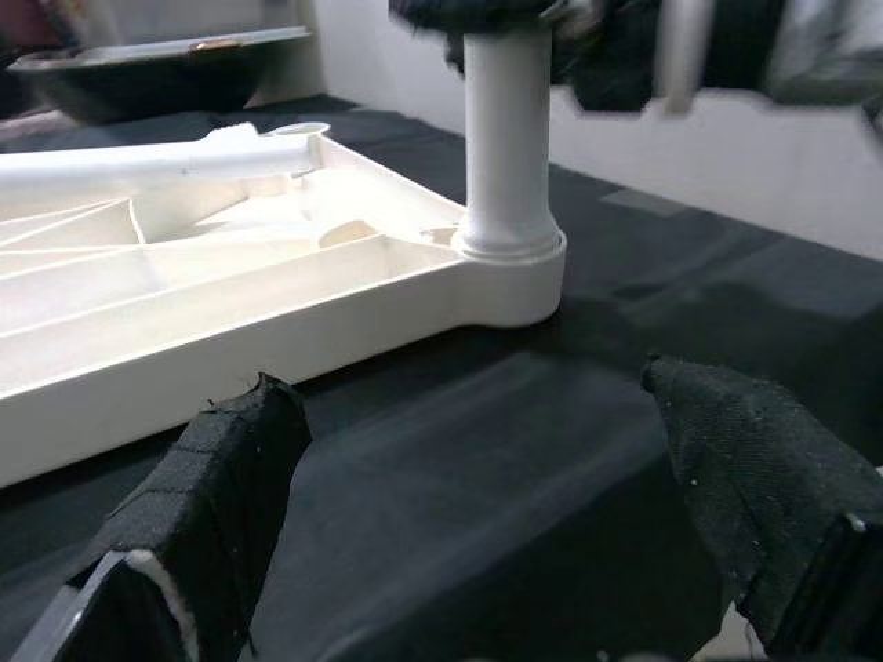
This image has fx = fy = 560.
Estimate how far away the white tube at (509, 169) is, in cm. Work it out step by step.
Actual size ≈ 9.5 cm
Opposite edges: (509, 35), (509, 259)
Size in the image = 259 − 35 = 224 px
Distance = focal length × actual size ÷ size in the image = 560 × 9.5 ÷ 224 = 23.8 cm
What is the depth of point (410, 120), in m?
0.722
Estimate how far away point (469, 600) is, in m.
0.168
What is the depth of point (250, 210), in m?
0.432
